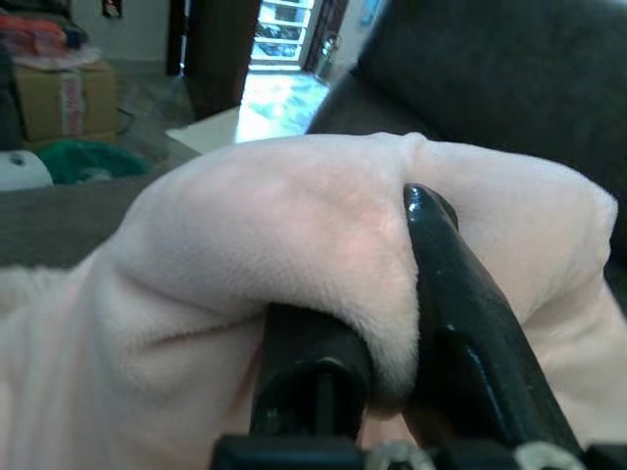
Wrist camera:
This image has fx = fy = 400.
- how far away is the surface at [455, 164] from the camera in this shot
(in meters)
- The camera is separated from the surface at [455, 164] by 0.099m.
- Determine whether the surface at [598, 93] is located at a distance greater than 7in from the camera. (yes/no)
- Yes
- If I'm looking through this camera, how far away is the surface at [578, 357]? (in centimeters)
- The estimated depth of the surface at [578, 357] from the camera is 10.0cm.
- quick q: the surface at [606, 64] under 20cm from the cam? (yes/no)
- No
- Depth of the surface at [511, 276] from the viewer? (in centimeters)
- The estimated depth of the surface at [511, 276] from the camera is 7.7cm.
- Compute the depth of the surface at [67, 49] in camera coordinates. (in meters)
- The surface at [67, 49] appears at a camera distance of 1.035m.
